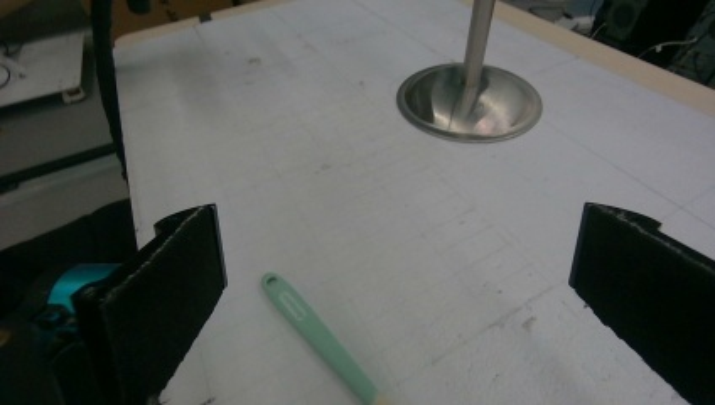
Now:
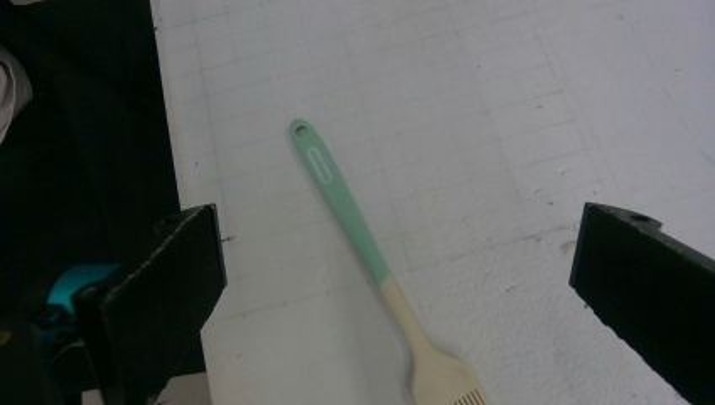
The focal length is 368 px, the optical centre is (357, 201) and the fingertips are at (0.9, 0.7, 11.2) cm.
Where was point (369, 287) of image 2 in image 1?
out of view
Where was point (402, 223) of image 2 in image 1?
[378, 341]
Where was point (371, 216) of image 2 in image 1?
[349, 342]
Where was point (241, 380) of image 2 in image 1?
out of view
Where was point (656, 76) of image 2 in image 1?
[534, 185]
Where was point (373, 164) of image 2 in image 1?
[340, 296]
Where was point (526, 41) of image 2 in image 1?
[436, 183]
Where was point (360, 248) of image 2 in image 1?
[344, 374]
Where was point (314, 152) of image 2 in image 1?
[286, 296]
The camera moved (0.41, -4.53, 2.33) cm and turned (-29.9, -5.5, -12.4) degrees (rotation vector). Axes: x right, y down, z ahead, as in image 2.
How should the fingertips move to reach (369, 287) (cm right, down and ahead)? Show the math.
In image 1: out of view, so can't triangulate
Depth ≈ 20.1 cm
Right of the camera = (x − centre x) × depth / focal length = (369 − 357) × 20.1 / 368 = 0.7 cm
Down from the camera = (y − centre y) × depth / focal length = (287 − 201) × 20.1 / 368 = 4.7 cm
From the fingertips = (right, down, depth) − fingertips = (0.7, 4.7, 20.1) − (0.9, 0.7, 11.2) = (-0.2, 4.0, 8.9) cm
Between the fingers? no
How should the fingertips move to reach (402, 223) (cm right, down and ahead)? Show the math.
In image 1: (378, 341)
Lens distortion: small
Corrected for the turn = (378, 341) rotated by (29.9, 5.5, 12.4) degrees = (403, 149)
Shift in y = 149 − 223 = -74 px
Pixels from centre = 149 − 201 = -52 px
Depth = (focal length × move down − pixels from centre × move ahead) / shift = (368 × (-4.53) − (-52) × 2.33) / (-74) = (-1667.04 − (-121.16)) / (-74) = -1545.88 / (-74) = 20.9 cm
Right of the camera = (x − centre x) × depth / focal length = (402 − 357) × 20.9 / 368 = 2.6 cm
Down from the camera = (y − centre y) × depth / focal length = (223 − 201) × 20.9 / 368 = 1.2 cm
From the fingertips = (right, down, depth) − fingertips = (2.6, 1.2, 20.9) − (0.9, 0.7, 11.2) = (1.7, 0.5, 9.7) cm
Between the fingers? no
